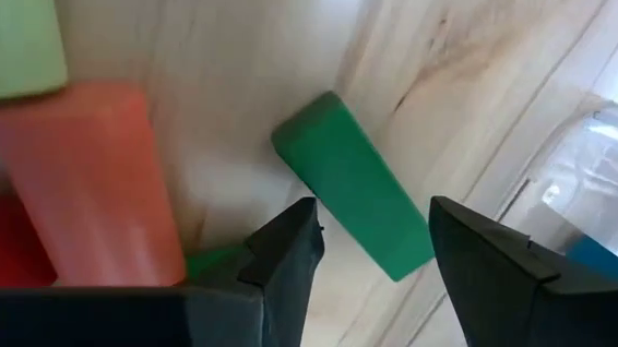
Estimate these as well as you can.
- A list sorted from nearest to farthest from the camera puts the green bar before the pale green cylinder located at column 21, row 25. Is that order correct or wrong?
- Wrong
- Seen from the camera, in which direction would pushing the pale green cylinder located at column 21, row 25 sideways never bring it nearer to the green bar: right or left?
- Left
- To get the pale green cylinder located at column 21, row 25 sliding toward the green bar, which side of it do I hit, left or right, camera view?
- Left
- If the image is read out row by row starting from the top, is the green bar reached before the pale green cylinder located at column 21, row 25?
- No
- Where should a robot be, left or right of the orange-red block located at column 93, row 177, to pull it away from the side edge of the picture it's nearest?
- Right
